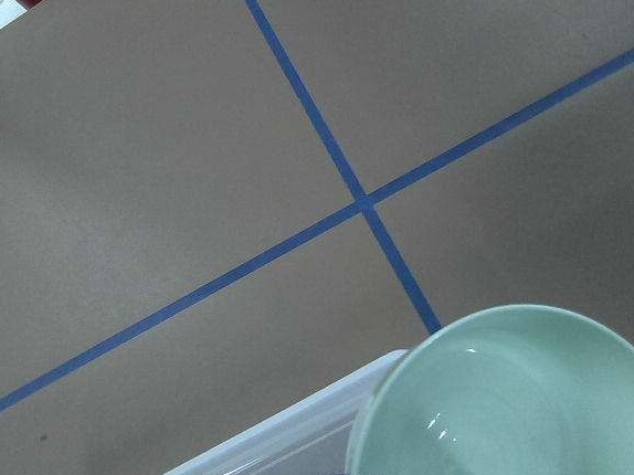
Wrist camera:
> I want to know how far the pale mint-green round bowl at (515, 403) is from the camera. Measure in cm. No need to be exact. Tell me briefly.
The distance from the camera to the pale mint-green round bowl at (515, 403) is 23 cm.
